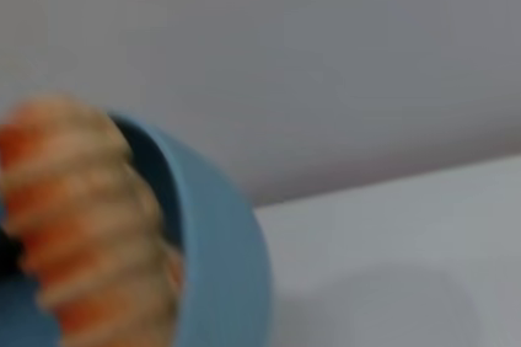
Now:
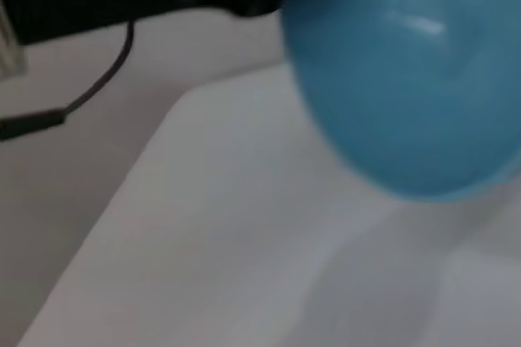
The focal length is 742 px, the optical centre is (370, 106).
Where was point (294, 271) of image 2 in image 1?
out of view
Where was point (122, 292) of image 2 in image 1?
out of view
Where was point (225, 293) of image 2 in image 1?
out of view
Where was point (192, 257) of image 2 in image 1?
out of view
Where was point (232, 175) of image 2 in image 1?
out of view
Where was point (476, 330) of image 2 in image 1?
out of view
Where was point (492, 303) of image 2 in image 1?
out of view
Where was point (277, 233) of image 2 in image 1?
out of view
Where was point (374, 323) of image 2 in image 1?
out of view
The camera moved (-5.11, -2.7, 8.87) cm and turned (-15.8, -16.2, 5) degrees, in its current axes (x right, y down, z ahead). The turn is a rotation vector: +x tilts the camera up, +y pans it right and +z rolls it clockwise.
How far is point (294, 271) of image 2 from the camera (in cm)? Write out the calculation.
Match in image 1: out of view, so can't triangulate
Estimated depth ≈ 47.7 cm
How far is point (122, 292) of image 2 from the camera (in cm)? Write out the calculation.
Match in image 1: out of view, so can't triangulate
Estimated depth ≈ 62.7 cm
